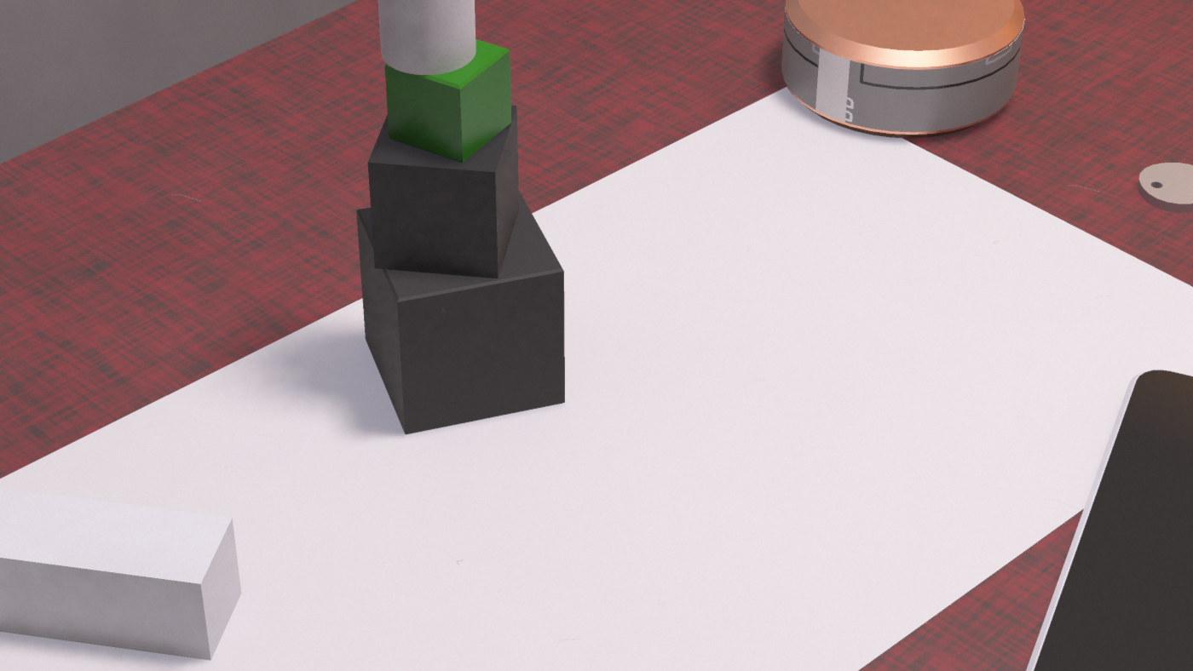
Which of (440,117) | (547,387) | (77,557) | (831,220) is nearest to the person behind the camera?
(77,557)

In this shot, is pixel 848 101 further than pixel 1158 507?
Yes

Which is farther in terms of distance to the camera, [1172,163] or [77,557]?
[1172,163]

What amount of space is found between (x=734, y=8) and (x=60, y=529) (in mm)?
388

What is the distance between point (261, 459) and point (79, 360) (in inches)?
3.05

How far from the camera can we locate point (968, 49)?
2.593 feet

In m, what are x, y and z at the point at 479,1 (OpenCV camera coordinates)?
(-0.045, -0.129, 0.889)

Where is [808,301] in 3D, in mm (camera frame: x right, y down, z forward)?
(67, -11, 729)

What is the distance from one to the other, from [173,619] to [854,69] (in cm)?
32.7

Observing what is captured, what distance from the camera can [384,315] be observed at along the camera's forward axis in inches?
26.32

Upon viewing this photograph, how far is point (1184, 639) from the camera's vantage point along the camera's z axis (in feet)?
1.951

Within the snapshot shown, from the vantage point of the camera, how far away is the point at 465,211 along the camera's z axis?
25.22 inches

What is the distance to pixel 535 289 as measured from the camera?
657 mm

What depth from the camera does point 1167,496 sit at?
640 millimetres

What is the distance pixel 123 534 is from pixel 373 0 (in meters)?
0.345

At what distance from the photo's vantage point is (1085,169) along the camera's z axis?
79.3 cm

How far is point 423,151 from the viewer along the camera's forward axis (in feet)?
2.099
